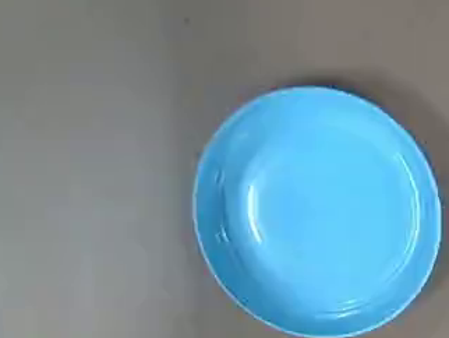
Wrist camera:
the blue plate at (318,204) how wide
about 19.4 cm
